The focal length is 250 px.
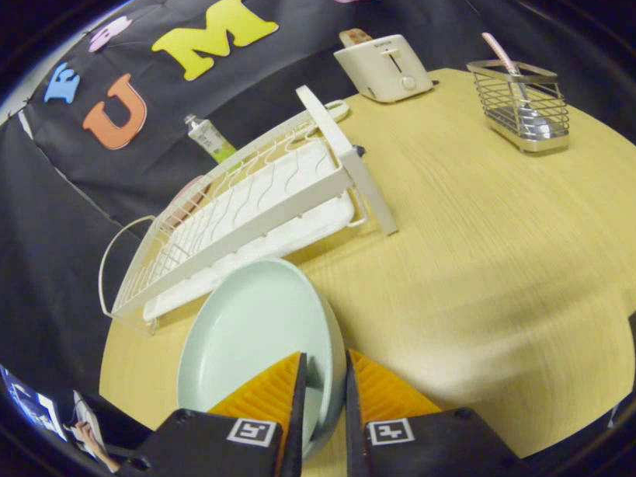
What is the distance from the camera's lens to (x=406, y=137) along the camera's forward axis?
0.319 meters

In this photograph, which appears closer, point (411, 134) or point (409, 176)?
point (409, 176)

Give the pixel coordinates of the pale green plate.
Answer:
(252, 335)

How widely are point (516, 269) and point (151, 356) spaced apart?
1.501ft

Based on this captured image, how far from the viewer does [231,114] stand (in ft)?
2.220

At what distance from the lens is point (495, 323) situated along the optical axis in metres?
0.111

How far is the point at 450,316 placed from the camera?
5.17 inches

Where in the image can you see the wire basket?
(519, 106)

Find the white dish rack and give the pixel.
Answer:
(243,204)

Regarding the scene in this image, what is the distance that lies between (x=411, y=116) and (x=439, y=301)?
1.204 ft

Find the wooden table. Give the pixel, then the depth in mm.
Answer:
(508, 259), 135 mm

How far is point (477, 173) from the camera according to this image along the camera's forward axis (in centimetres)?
20.6

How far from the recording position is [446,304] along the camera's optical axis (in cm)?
13.9

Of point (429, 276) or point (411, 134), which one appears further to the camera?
point (411, 134)

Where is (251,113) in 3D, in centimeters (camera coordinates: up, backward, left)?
(46.0, -68.0, 21.4)

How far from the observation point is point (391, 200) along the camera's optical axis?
0.783ft

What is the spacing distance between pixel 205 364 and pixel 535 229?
328 millimetres

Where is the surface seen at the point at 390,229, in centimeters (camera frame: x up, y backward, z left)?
(0.9, -19.9, -5.9)

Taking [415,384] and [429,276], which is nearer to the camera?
[415,384]

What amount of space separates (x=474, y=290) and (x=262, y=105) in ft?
2.592

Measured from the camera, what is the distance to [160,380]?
0.233 m
